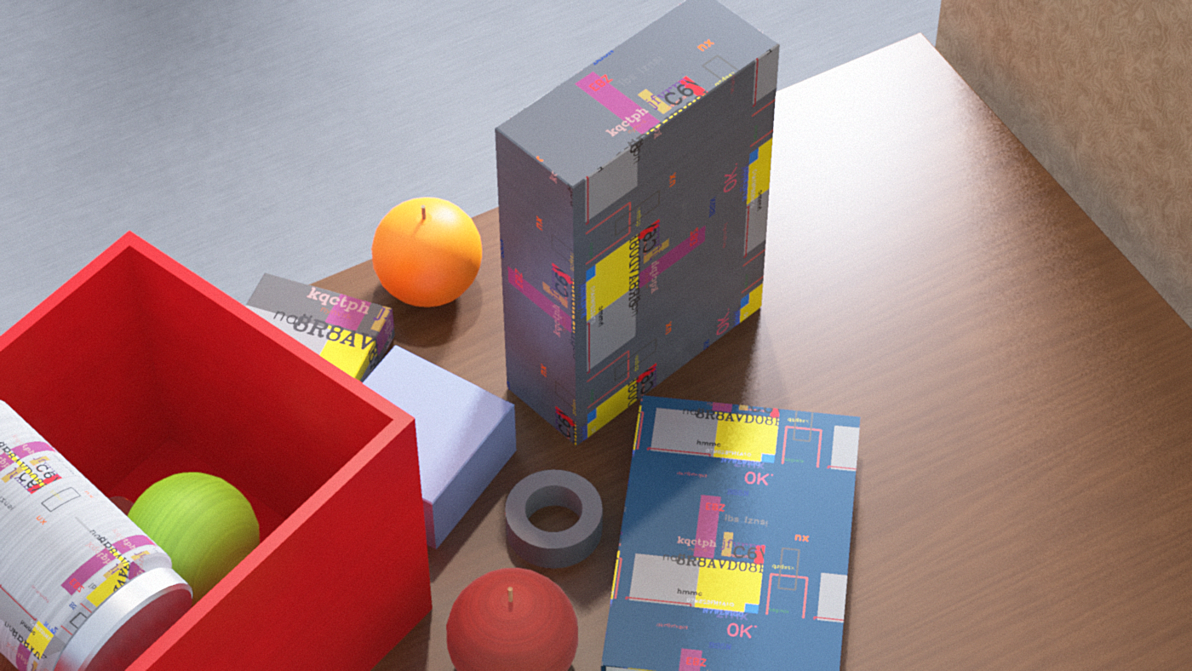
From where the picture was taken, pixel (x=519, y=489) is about 1.48 m away.
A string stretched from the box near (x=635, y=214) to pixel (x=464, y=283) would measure 0.18 m.
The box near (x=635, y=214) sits 1.42 m from the camera.
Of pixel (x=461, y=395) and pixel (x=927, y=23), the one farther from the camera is pixel (x=927, y=23).
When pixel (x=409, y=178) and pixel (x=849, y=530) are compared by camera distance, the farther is pixel (x=409, y=178).
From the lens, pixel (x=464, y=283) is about 1.56 m away.
